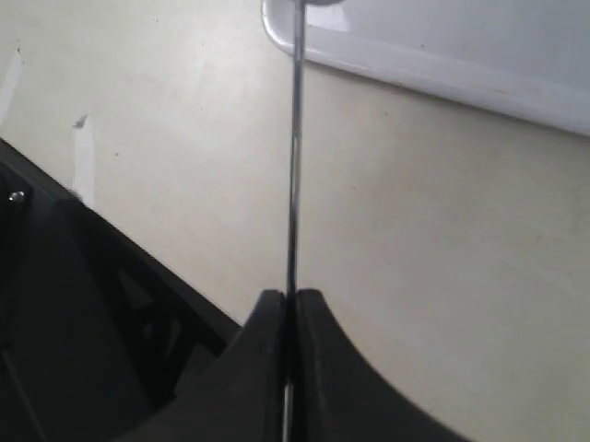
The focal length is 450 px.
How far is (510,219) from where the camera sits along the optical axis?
0.631 ft

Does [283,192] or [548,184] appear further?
[283,192]

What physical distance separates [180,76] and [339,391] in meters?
0.251

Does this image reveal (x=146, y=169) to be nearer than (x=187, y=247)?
No

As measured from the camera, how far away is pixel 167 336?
38.1 centimetres

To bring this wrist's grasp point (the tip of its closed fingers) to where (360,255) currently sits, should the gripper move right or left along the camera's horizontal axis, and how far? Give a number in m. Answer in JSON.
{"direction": "right", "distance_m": 0.033}

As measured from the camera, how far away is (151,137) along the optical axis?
291 mm

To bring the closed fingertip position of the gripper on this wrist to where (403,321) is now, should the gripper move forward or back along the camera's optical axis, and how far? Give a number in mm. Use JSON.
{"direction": "forward", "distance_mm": 89}

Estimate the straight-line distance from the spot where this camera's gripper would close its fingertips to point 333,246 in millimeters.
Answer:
110

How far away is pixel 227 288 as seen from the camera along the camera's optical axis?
255mm

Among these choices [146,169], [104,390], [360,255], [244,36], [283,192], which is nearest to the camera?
[360,255]

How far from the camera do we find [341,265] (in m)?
0.225

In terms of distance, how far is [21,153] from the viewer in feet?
1.157

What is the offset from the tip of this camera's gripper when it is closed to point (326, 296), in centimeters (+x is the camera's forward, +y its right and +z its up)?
(10.7, 1.7, -1.5)

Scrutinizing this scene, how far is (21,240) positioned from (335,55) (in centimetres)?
24.8

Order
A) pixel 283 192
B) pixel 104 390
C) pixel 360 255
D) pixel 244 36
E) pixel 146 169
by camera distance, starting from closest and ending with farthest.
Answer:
pixel 360 255 < pixel 283 192 < pixel 244 36 < pixel 146 169 < pixel 104 390

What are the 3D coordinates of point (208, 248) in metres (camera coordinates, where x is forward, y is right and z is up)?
(0.263, -0.049, -0.027)

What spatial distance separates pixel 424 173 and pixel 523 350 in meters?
0.084

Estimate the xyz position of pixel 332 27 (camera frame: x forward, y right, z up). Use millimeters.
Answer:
(238, 20, 91)

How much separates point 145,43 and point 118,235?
129mm

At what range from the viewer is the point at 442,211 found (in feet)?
0.674

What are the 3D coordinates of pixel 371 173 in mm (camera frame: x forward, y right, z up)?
(222, 38, 14)

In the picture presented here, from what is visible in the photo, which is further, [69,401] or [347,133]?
[69,401]

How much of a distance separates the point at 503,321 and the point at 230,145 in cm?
16.5

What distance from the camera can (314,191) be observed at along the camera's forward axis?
235 mm

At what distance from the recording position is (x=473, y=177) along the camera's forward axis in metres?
0.201

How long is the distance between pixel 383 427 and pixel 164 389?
1.158 ft
